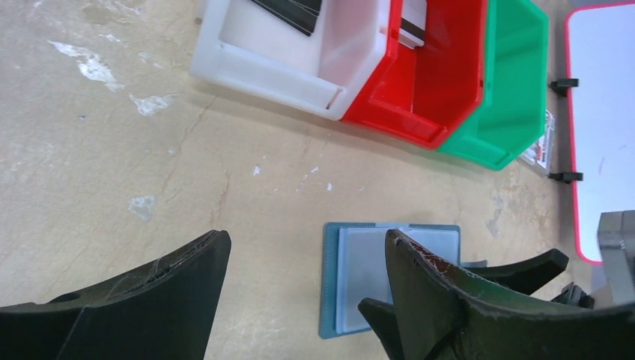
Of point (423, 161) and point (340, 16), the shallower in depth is point (340, 16).
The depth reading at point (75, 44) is 8 inches.
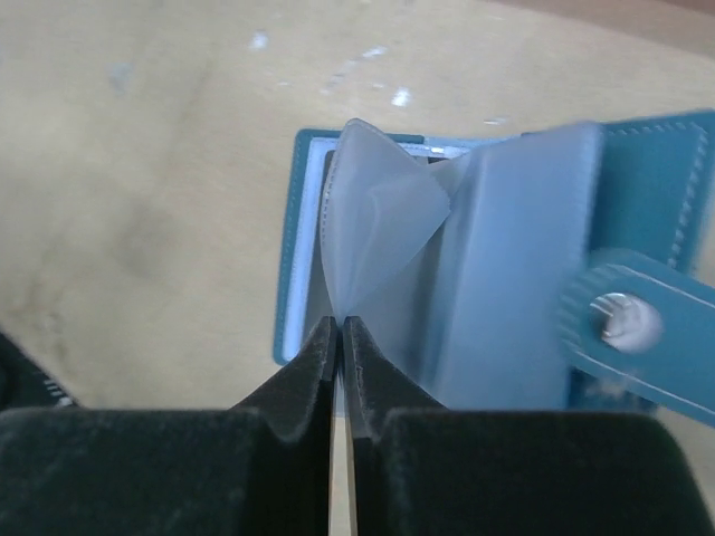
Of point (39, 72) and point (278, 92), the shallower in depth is point (278, 92).
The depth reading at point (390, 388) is 3 inches.
